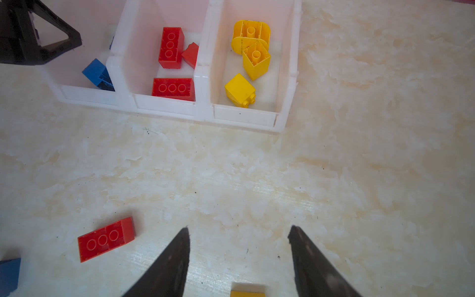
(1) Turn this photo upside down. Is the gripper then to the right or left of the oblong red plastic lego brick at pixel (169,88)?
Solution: Left
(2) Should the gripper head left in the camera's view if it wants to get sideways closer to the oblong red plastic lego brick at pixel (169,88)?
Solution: Yes
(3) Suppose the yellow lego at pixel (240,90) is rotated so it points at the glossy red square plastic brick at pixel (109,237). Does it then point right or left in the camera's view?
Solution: Left
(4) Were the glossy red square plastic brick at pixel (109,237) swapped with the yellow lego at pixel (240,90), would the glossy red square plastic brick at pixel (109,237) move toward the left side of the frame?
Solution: No
